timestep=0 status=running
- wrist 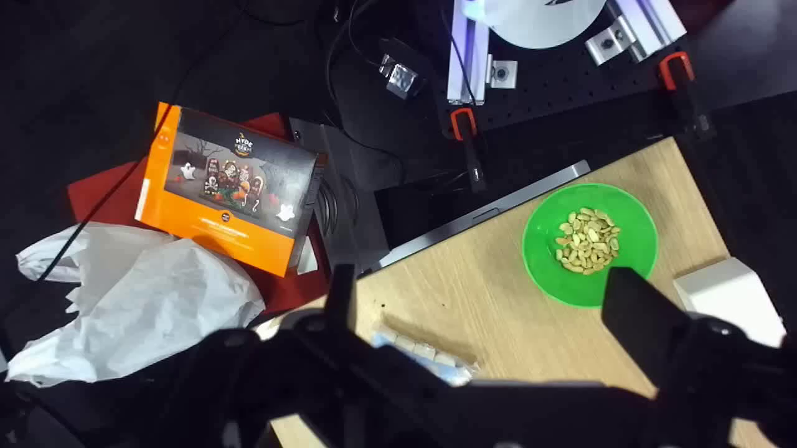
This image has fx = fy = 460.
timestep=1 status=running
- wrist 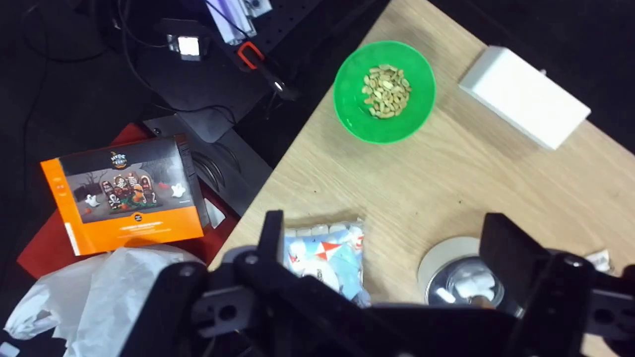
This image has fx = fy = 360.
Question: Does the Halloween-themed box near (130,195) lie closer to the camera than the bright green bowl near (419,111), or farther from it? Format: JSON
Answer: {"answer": "farther"}

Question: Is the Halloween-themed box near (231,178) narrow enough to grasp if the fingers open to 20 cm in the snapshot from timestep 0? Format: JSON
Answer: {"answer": false}

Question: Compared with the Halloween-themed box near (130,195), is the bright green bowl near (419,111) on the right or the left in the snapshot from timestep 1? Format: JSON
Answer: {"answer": "right"}

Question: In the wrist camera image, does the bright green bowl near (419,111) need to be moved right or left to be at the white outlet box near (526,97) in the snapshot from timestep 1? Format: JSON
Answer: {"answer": "right"}

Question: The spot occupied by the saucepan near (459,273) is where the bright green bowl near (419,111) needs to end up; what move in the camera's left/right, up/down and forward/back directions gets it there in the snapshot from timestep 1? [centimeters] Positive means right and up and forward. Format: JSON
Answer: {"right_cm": 8.7, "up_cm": -27.6, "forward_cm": 5.9}

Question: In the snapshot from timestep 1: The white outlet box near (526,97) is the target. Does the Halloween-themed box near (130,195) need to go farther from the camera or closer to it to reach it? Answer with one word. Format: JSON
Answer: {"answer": "closer"}

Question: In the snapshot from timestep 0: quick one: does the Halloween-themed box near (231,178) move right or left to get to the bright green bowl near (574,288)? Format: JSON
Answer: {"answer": "right"}

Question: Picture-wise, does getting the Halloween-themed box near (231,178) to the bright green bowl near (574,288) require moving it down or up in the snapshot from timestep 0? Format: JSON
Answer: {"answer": "down"}

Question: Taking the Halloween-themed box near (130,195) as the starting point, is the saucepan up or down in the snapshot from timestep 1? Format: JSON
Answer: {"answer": "down"}

